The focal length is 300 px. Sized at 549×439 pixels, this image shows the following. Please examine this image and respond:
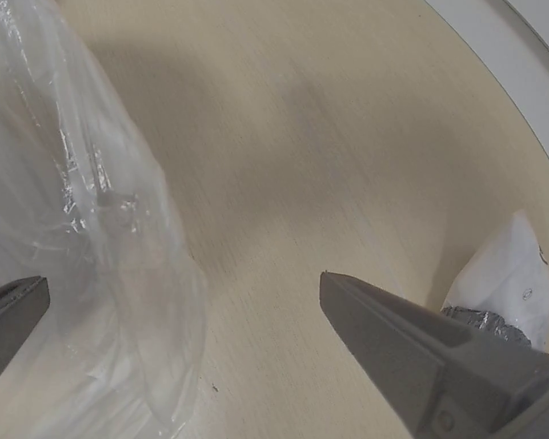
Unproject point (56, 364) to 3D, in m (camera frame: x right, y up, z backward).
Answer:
(-0.168, -0.136, -0.202)

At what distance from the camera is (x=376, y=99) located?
0.29m

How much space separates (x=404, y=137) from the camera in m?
0.28

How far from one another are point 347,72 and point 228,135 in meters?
0.14

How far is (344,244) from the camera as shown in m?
0.26

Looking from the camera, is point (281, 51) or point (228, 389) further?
point (281, 51)

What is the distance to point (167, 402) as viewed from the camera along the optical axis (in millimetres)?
213

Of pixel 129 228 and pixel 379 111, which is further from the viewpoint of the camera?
pixel 379 111

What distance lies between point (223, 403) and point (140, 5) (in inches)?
16.61

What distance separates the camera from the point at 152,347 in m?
0.22

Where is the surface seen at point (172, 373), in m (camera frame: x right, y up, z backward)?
(-0.071, -0.124, -0.219)

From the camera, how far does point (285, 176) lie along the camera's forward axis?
25.9 cm

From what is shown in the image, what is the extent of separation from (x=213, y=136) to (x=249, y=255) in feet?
0.36

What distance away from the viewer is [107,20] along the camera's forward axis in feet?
0.85

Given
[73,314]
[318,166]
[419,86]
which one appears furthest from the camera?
[419,86]

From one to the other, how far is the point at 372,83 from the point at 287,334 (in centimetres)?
24.8

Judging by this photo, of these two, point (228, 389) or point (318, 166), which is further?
point (318, 166)

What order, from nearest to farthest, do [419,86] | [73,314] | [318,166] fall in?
[73,314]
[318,166]
[419,86]

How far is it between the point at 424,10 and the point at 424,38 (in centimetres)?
5.8

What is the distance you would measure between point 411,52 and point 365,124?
12.5 cm

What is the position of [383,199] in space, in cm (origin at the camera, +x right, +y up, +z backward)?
(9.6, 1.4, -26.9)

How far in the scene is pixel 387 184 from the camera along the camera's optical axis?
27.2 centimetres

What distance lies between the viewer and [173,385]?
0.22 metres
